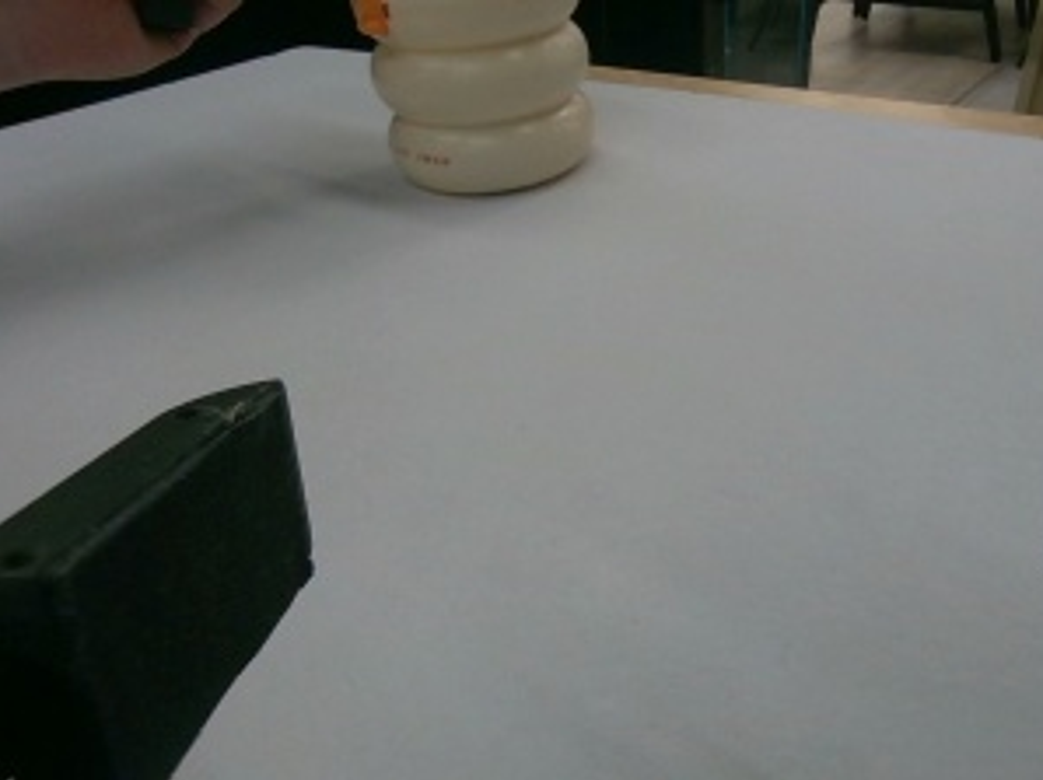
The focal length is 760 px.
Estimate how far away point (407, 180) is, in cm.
39.1
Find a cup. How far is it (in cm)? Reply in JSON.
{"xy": [488, 96], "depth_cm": 33.2}
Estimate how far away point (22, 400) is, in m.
0.255
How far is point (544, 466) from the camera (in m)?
0.210
